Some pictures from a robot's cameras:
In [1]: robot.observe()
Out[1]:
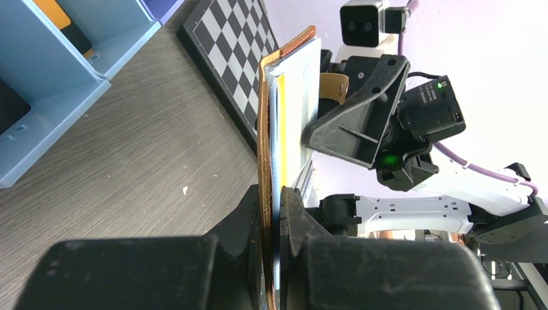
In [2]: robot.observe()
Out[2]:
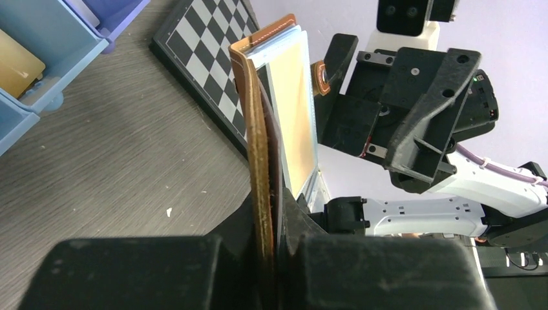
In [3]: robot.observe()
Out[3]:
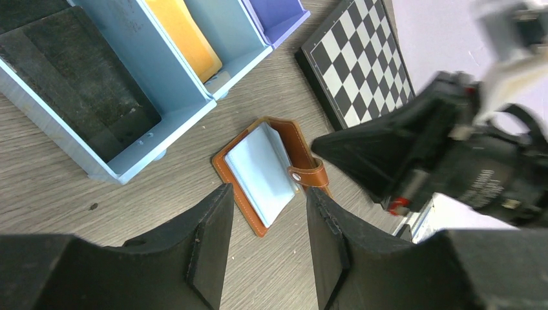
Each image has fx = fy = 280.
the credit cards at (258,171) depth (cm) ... 29.7
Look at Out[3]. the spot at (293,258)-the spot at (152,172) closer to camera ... spot at (152,172)
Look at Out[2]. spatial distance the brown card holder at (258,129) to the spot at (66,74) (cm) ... 14.4
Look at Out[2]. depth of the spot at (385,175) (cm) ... 81.6
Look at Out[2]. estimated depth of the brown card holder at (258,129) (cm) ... 8.3
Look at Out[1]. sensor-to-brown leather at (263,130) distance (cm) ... 11.6
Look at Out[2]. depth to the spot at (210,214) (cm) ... 36.3
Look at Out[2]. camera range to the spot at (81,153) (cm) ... 23.3
